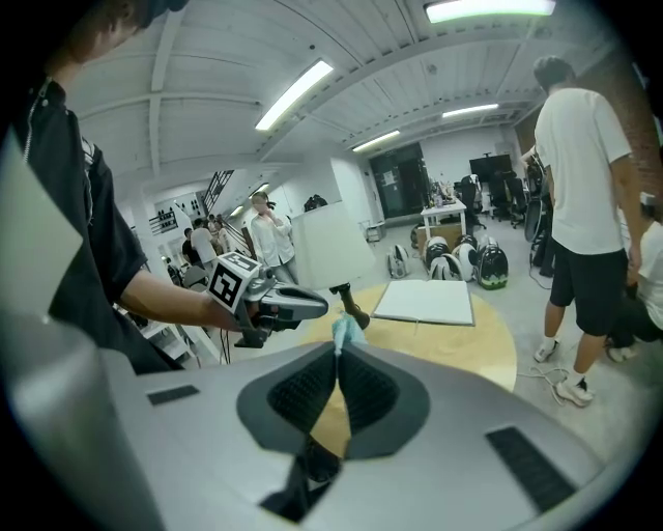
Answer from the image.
Out of the spot at pixel <395, 243> and the spot at pixel <363, 271>, which is closer in? Use a full sentence.
Between the spot at pixel <395, 243> and the spot at pixel <363, 271>, the lens is nearest to the spot at pixel <363, 271>.

So how far away from us is the spot at pixel <252, 160> in this picture? Use a full sentence.
The camera sees the spot at pixel <252, 160> at a depth of 2.82 m.

Depth of the spot at pixel <377, 228> from the viewer? Use a full sentence.
The range from the camera to the spot at pixel <377, 228> is 4.21 m.

Please tell me the depth of the spot at pixel <479, 313> as seen from the camera. Use a full sentence.
The spot at pixel <479, 313> appears at a camera distance of 0.34 m.

How far does the camera sit from the spot at pixel <353, 206>? Use a full sentence.
Along the camera's viewing axis, the spot at pixel <353, 206> is 4.04 m out.

How far off is the spot at pixel <282, 158> from whoever took this picture? Use a full sentence.
Measured from the camera, the spot at pixel <282, 158> is 3.49 m away.

Please determine how far apart the spot at pixel <282, 158> and the spot at pixel <479, 313> are. Use a full sentence.
The spot at pixel <479, 313> lies at a distance from the spot at pixel <282, 158> of about 4.65 m.

